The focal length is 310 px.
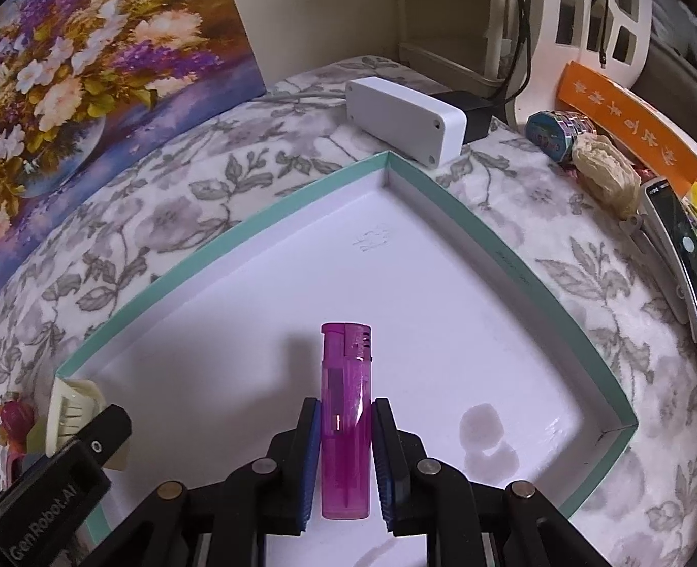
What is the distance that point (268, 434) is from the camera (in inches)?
5.67

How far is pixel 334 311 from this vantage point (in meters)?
0.18

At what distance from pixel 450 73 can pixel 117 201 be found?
1.523 ft

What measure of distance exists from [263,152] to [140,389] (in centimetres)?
22.2

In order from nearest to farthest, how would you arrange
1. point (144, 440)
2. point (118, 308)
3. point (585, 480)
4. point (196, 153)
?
point (585, 480)
point (144, 440)
point (118, 308)
point (196, 153)

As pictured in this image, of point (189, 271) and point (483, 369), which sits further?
point (189, 271)

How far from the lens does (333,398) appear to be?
10.9 centimetres

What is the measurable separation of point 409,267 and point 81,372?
9.58 inches

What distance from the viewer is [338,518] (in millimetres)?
103

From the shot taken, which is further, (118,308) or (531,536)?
(118,308)

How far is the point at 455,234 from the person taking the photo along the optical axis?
188 millimetres

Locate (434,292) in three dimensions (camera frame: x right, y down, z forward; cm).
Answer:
(5.0, 0.5, 17.6)

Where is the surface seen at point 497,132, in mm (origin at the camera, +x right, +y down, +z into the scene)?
(148, -156, 264)

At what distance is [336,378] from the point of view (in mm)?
113

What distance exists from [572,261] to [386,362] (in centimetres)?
15.5

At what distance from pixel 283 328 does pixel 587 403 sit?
0.18m

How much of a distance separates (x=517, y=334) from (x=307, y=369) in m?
0.12

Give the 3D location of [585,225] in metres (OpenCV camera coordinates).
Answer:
(0.192, -0.054, 0.198)

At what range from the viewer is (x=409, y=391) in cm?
14.9

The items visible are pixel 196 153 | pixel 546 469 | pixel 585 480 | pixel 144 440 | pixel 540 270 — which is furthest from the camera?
pixel 196 153

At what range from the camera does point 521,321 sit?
0.16 metres

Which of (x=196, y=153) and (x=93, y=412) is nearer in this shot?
(x=93, y=412)

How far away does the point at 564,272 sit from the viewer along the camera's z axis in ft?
0.58
